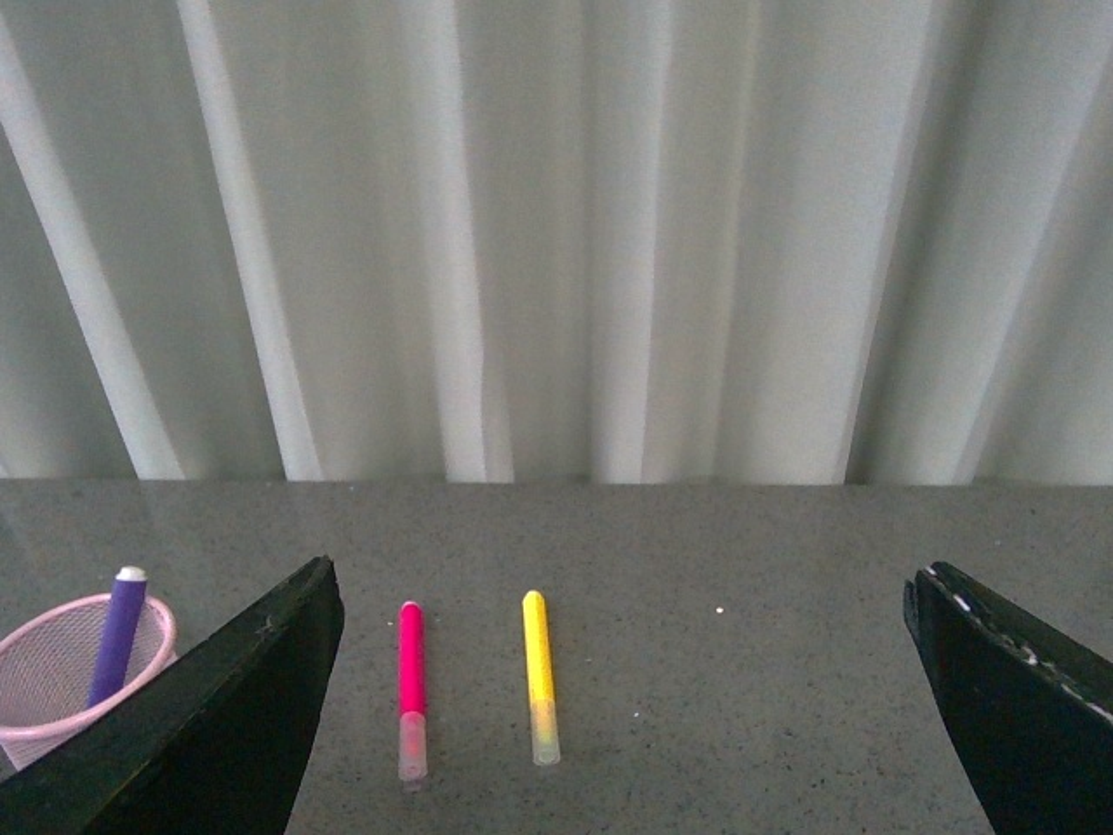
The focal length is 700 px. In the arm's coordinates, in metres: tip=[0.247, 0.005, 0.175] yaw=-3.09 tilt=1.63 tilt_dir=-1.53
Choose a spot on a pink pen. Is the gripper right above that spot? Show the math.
Pink pen: pixel (411, 621)
Going straight down, the gripper lands: below the image
Error right in the image ≈ -0.117 m
Error up in the image ≈ 0.288 m
Image right, in the arm's axes = (cos(yaw), sin(yaw)) = (cos(-3.09), sin(-3.09)) = (-0.999, -0.052)
Image up, in the arm's axes = (-sin(yaw), cos(yaw)) = (0.052, -0.999)
Move = error right × image right + error up × image up = -0.117 × (-0.999, -0.052) + 0.288 × (0.052, -0.999) = (0.132, -0.282) m
New position = tip + move = (0.247, 0.005) + (0.132, -0.282) = (0.379, -0.277) m
Length of the move = √(0.132² + (-0.282)²) = 0.311 m
Lined up (within 0.02 m)? 0.311 ≥ 0.02, so no
